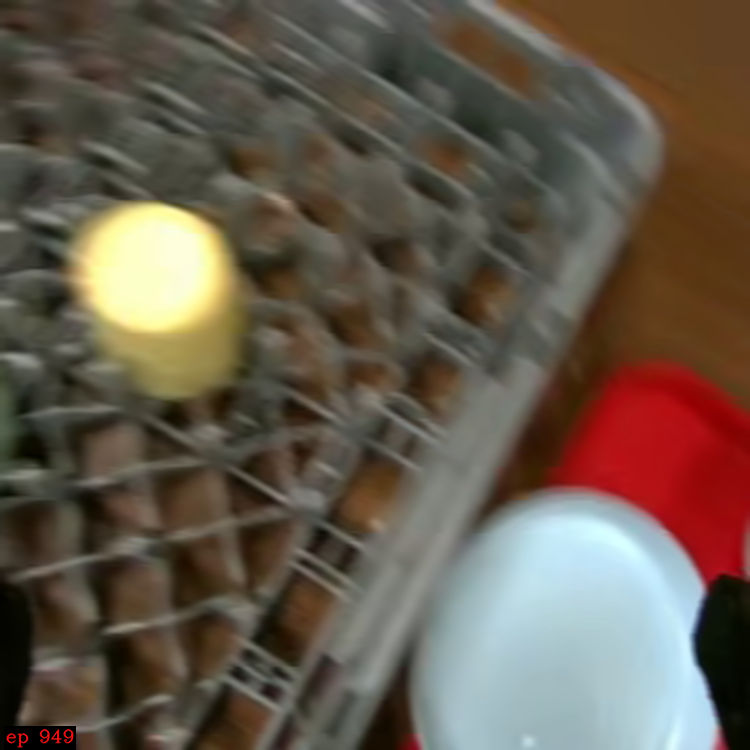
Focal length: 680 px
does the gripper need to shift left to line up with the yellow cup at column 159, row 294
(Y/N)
Y.

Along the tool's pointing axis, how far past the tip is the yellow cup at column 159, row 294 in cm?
19.0

